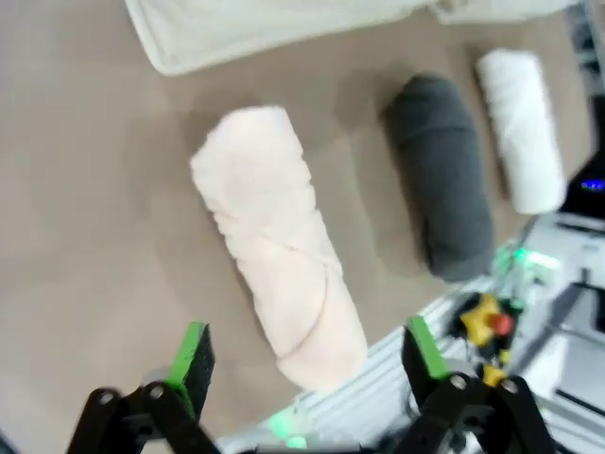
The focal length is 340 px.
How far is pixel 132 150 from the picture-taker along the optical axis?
23.4 centimetres

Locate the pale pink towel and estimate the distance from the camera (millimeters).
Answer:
[280, 241], 221 millimeters

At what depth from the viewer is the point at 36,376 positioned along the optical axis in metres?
0.215

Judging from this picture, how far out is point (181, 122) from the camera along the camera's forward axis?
247 mm

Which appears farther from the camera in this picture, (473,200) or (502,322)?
(502,322)

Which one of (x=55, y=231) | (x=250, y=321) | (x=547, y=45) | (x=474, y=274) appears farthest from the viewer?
(x=547, y=45)

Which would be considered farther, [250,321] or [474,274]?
[474,274]

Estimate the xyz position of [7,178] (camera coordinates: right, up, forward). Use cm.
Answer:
(-22.5, 4.1, 19.0)

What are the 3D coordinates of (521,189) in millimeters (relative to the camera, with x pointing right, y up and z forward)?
(291, 56, 386)

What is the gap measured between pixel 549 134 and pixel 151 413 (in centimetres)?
50.1

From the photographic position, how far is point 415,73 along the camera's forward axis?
13.20 inches

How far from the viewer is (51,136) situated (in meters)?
0.204

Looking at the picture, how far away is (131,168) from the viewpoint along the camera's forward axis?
0.774 feet

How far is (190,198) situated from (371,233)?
17.7cm

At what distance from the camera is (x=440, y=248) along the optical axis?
1.075ft

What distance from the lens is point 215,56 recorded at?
23.8 cm

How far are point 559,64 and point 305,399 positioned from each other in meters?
0.800

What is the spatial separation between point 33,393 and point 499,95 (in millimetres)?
597
